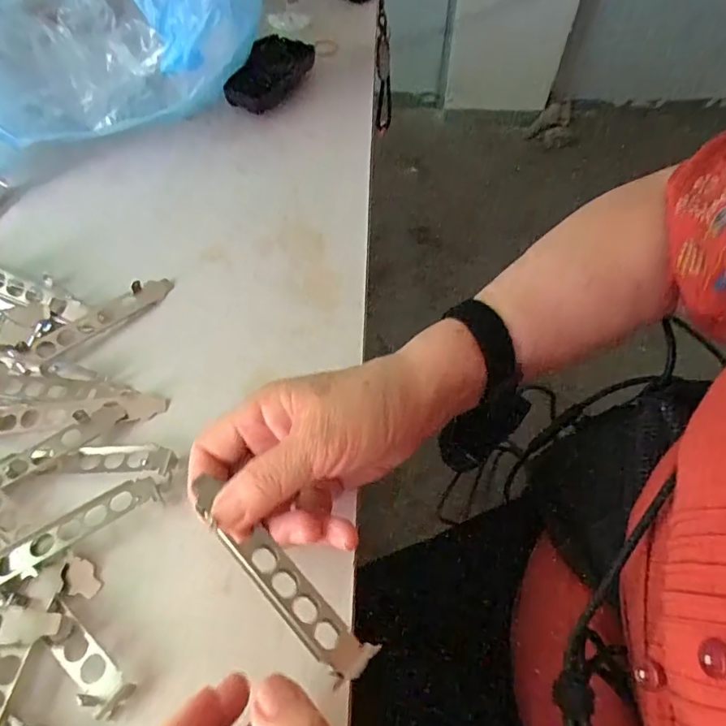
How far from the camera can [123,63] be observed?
0.473 m

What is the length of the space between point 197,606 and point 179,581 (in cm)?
1.8

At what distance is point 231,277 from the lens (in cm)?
40.4

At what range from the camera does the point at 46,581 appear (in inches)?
11.41

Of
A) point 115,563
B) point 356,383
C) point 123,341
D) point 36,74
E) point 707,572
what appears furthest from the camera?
point 36,74

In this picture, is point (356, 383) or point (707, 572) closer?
point (707, 572)

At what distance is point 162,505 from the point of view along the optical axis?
0.313m

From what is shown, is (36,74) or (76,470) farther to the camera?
(36,74)

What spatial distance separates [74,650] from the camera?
0.893 ft

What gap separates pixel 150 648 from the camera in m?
0.279

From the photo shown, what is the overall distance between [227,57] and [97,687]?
47.6 cm

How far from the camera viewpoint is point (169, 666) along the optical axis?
27.3 centimetres

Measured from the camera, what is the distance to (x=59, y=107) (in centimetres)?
45.7

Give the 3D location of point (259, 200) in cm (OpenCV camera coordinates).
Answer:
(-9.1, -14.3, 45.2)

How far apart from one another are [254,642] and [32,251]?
14.22 inches

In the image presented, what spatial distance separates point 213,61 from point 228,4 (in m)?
0.061

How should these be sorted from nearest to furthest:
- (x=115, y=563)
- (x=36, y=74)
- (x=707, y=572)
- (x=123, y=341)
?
(x=707, y=572), (x=115, y=563), (x=123, y=341), (x=36, y=74)

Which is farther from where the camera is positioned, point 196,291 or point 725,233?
point 196,291

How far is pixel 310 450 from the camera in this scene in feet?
0.822

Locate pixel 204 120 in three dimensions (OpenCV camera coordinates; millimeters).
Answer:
(-153, -234, 495)

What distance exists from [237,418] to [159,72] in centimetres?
36.6

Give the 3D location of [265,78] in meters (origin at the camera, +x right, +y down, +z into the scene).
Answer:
(-0.098, -0.285, 0.514)

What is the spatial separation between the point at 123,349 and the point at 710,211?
0.387 m
